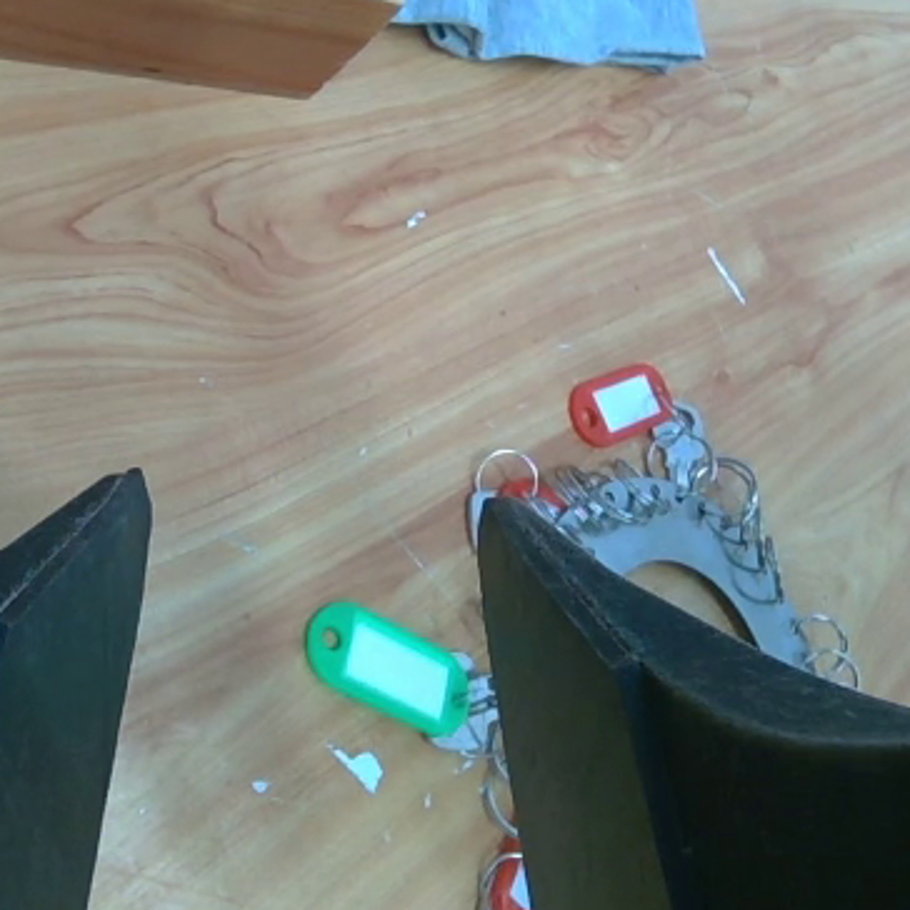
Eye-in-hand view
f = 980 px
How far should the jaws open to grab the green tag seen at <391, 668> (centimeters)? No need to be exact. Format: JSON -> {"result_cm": 2}
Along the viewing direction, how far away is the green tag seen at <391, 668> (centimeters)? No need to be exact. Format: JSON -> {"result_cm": 24}
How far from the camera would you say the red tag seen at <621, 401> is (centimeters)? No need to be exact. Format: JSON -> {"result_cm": 32}
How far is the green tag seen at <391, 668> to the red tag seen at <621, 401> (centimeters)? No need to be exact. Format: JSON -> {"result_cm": 13}
